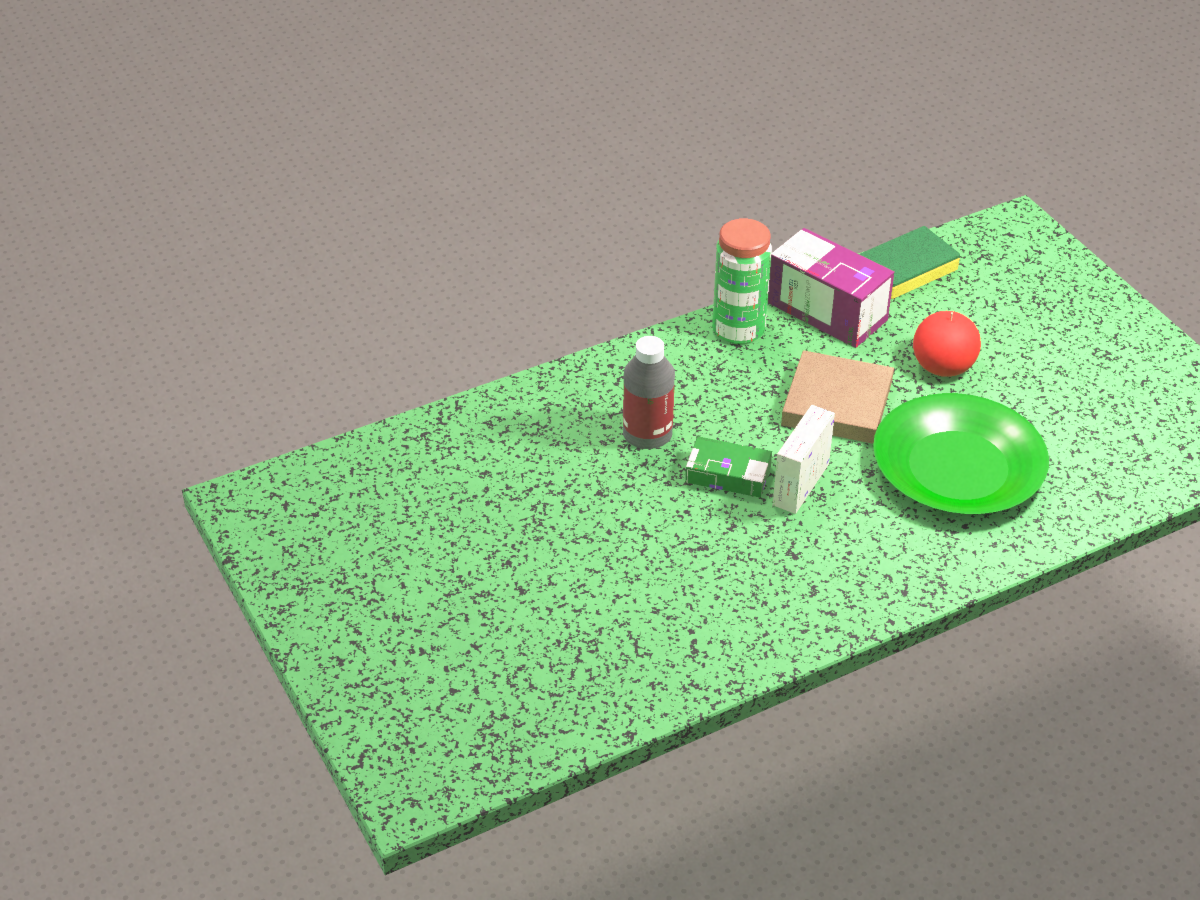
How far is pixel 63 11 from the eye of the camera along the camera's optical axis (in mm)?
4216

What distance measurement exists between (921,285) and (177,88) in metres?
2.12

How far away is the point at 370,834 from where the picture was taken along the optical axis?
1.80 m

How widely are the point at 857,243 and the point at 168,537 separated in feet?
4.50

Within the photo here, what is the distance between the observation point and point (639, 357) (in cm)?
209.9

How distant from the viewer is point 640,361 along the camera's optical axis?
210.4 cm

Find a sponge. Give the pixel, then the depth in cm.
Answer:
[915,259], 236.9 cm

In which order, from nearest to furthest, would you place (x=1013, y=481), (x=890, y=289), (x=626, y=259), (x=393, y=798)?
(x=393, y=798) < (x=1013, y=481) < (x=890, y=289) < (x=626, y=259)

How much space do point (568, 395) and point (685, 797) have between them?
768 millimetres

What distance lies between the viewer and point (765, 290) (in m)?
2.25

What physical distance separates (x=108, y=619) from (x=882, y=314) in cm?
132.9

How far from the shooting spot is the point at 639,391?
6.931ft

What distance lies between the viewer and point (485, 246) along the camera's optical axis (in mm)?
3639

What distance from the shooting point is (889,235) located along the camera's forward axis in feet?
12.03

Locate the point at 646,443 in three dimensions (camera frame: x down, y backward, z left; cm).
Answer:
(-0.7, -216.2, -5.1)

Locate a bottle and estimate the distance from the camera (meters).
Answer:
(648, 396), 2.114 meters

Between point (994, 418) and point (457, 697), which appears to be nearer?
point (457, 697)

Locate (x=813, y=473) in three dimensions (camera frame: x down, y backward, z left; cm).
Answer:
(2.5, -210.5, -22.6)

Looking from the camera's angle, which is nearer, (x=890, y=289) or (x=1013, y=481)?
(x=1013, y=481)
